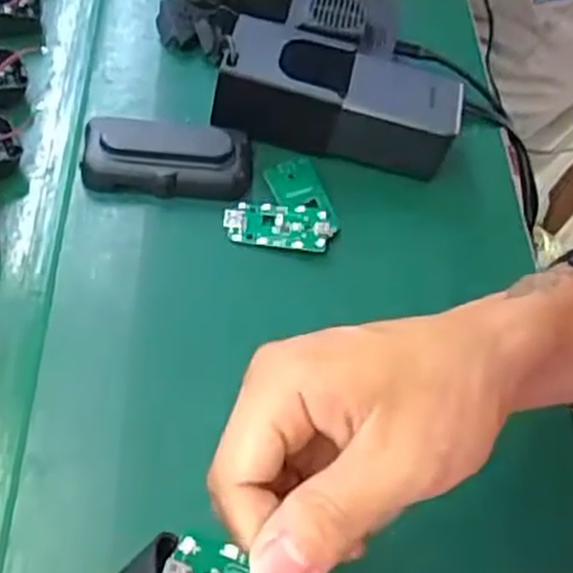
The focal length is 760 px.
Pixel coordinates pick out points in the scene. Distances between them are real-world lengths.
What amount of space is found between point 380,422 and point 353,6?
364 millimetres

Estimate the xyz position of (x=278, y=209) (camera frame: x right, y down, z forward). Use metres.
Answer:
(-0.006, -0.049, 0.483)

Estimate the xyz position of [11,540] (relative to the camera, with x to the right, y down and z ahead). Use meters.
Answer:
(-0.131, 0.120, 0.363)

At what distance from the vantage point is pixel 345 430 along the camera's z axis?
10.05 inches

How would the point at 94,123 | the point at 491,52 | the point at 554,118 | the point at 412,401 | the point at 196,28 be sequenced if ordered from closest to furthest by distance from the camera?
the point at 412,401 < the point at 94,123 < the point at 196,28 < the point at 491,52 < the point at 554,118

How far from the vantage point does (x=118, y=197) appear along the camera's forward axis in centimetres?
47.4

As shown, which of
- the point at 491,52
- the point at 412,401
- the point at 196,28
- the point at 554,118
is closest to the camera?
the point at 412,401

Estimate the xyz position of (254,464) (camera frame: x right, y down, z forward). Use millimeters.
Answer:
(-10, 56, 247)

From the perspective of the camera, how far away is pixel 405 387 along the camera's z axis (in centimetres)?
25.2

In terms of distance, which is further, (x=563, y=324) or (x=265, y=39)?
(x=265, y=39)

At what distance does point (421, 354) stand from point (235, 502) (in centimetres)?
7.7

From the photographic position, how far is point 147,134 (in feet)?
1.556

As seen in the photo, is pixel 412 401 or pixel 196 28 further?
pixel 196 28

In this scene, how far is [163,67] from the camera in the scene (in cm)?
54.5

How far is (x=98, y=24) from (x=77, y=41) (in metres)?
0.021

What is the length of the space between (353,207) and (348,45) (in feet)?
0.358

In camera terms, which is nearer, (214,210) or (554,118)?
(214,210)

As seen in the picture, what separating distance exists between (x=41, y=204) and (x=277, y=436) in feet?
0.962

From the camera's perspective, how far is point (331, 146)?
1.681ft

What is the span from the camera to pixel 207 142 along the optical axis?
48.0 centimetres

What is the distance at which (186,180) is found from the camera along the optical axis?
47.5cm

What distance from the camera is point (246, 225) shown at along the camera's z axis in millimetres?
474

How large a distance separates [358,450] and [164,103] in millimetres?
351
